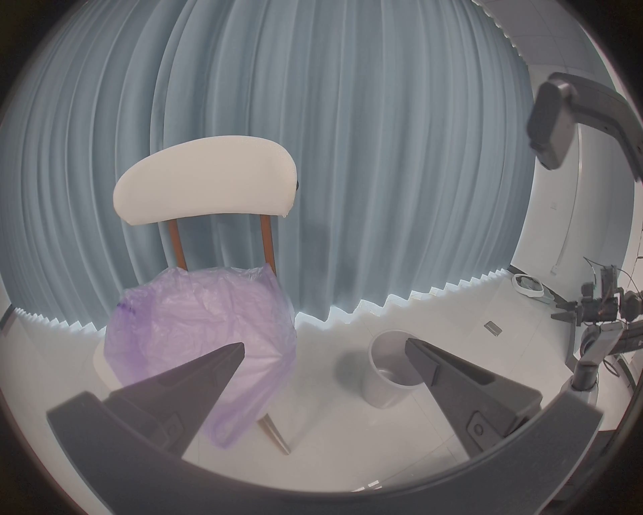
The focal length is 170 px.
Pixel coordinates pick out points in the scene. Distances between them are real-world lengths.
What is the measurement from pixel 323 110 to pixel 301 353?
3.180 feet

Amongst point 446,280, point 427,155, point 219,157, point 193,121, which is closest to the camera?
point 219,157

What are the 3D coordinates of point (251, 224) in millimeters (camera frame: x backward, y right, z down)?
(-617, -260, -125)

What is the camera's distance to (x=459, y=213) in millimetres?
879

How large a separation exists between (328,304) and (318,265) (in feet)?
0.722

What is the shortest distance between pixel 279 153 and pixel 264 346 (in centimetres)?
37.2

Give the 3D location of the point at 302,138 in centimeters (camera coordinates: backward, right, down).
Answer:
(-56.0, -7.0, -43.9)

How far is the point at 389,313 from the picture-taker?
38.27 inches

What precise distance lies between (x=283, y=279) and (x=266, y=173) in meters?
0.456

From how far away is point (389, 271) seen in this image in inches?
34.73

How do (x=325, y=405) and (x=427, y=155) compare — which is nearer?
(x=325, y=405)

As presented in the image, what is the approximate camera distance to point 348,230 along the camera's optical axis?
2.415 ft

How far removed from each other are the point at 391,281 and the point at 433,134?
0.789m

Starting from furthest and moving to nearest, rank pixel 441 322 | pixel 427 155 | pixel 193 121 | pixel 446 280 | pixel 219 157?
pixel 446 280, pixel 441 322, pixel 427 155, pixel 193 121, pixel 219 157

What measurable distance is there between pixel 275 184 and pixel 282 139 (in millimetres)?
340

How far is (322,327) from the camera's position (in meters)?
0.867

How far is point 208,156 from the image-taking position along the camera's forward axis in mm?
302

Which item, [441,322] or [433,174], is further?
[441,322]

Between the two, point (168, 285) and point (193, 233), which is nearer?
point (168, 285)

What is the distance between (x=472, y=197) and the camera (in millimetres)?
841

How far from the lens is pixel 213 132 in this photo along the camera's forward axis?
0.444m

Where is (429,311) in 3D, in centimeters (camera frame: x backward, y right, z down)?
(-97.3, 69.5, 34.0)

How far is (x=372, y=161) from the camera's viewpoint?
1.896 ft
